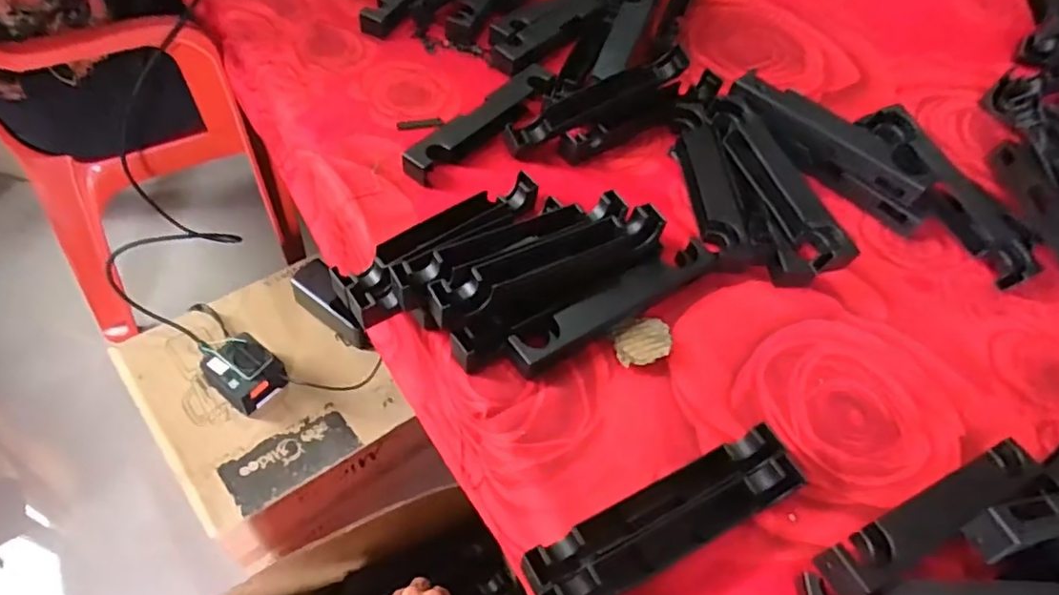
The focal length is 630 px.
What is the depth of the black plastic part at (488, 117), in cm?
62.2
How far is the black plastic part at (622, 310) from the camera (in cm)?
50.7
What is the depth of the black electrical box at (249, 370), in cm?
79.9
